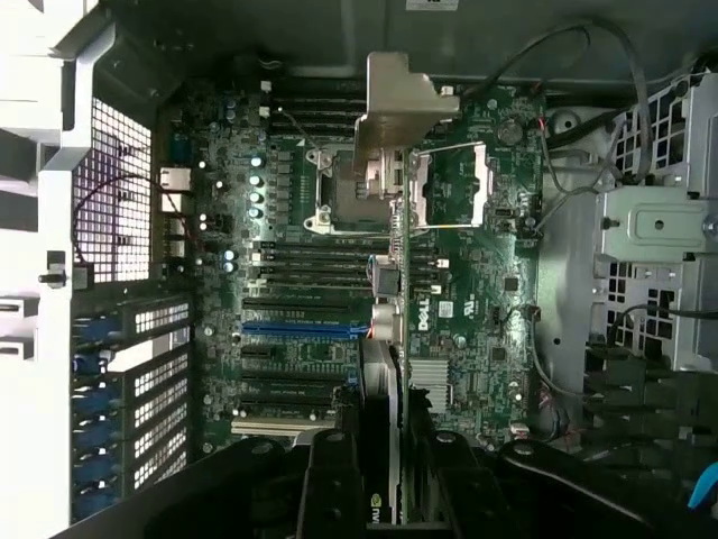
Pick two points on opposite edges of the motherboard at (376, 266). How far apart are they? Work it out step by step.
Actual span ≈ 29.7 cm
Opposite edges: (175, 266), (536, 266)
Apparent span = 536 - 175 = 361 px
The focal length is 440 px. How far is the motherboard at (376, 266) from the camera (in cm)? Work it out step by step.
Depth = focal length · actual span / apparent span = 440 · 29.7 / 361 = 36.2 cm
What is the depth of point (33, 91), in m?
0.39
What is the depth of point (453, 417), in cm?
36.7
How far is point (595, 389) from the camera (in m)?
0.31
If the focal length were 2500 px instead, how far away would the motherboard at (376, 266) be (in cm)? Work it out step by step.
Depth = focal length · actual span / apparent span = 2500 · 29.7 / 361 = 205.7 cm
